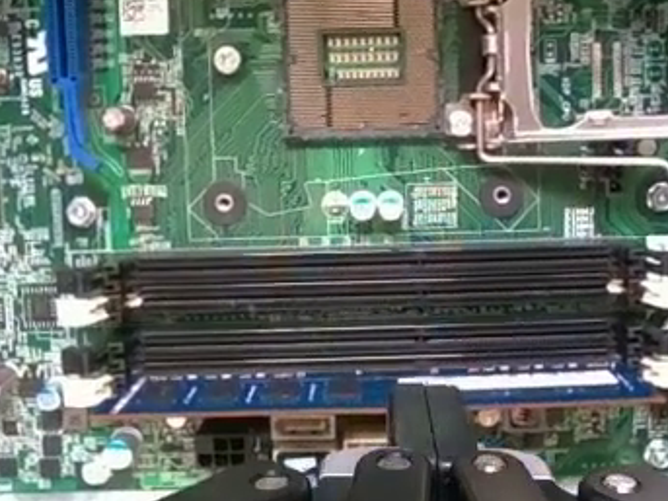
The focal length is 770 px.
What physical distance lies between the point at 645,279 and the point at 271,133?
0.343 ft

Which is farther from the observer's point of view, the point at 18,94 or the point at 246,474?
the point at 18,94

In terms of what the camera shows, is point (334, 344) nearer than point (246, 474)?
No

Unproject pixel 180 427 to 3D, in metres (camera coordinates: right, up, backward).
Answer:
(-0.042, -0.049, -0.218)

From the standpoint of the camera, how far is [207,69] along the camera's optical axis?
0.667 feet

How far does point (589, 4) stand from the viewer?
0.20m

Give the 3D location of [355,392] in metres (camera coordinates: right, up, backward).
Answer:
(0.006, -0.035, -0.196)

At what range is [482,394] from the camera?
0.18 meters

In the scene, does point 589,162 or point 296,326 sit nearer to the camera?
point 589,162

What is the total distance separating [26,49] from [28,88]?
0.01m

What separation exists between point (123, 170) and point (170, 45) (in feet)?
0.12

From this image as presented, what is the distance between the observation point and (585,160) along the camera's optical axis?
18.7cm

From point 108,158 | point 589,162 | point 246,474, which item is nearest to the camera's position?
point 246,474

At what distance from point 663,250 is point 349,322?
0.08 meters

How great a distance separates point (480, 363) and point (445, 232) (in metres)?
0.04

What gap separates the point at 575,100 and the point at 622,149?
0.02 m

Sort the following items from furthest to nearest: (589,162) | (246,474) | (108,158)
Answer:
1. (108,158)
2. (589,162)
3. (246,474)

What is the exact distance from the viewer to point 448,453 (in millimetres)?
129

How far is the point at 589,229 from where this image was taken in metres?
0.20

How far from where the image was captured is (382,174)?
0.675 feet

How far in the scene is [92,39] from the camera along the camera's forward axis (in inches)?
8.00

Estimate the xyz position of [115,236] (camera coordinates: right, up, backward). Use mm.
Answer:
(-59, 4, -211)

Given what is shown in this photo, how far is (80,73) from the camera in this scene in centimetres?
19.6
